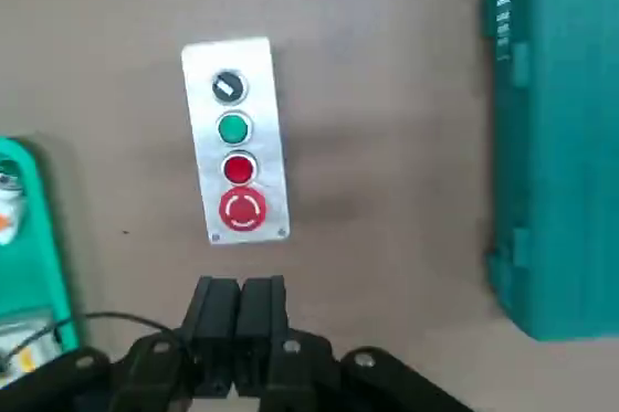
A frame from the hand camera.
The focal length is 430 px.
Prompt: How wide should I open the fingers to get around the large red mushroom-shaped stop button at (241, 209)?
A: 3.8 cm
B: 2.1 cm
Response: A: 3.8 cm

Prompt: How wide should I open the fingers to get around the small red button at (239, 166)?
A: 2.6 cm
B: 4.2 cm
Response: A: 2.6 cm

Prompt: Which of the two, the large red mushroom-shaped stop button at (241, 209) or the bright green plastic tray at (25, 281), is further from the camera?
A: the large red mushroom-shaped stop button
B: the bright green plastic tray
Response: B: the bright green plastic tray

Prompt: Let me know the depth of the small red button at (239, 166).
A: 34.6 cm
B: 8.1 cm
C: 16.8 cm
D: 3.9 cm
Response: A: 34.6 cm

